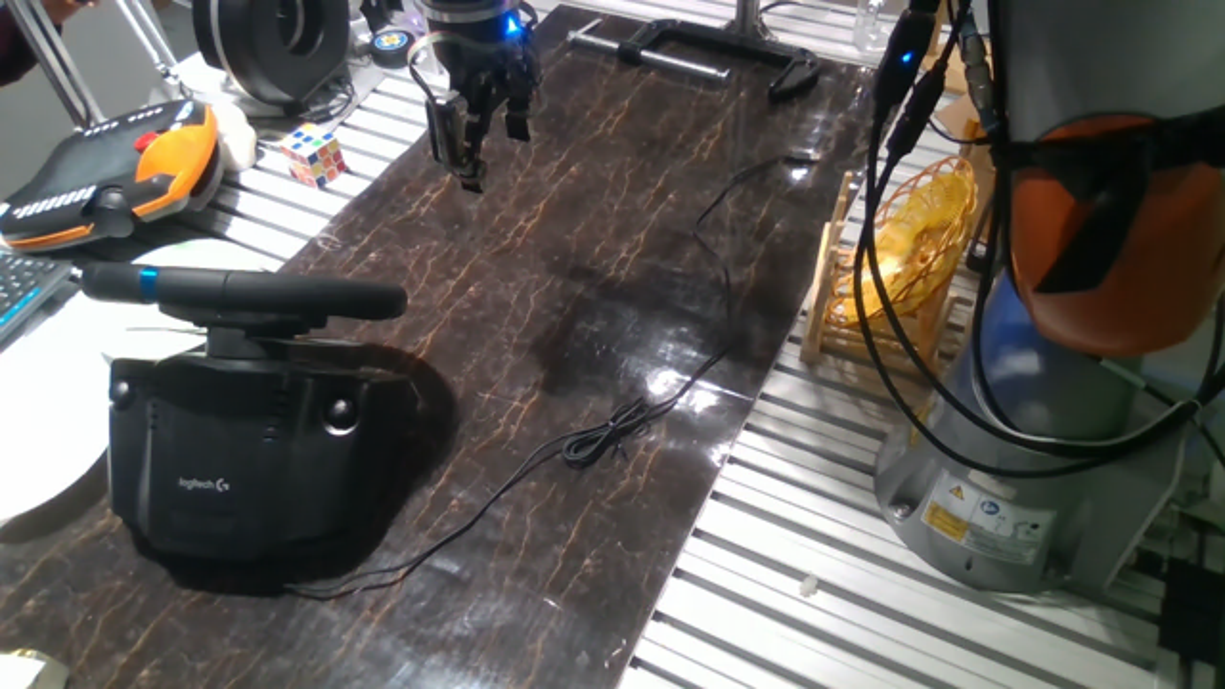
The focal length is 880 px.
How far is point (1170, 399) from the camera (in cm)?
51.0
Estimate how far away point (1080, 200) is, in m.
0.470
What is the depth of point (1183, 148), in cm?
44.2
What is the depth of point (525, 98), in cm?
81.9
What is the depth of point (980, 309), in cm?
69.5
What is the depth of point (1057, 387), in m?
0.536
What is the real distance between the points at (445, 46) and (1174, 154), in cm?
51.7
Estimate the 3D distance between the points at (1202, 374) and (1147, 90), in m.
0.168
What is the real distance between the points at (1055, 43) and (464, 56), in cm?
43.9
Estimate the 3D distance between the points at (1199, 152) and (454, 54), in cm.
52.0
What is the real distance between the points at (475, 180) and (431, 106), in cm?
8.8
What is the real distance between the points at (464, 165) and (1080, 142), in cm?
48.9
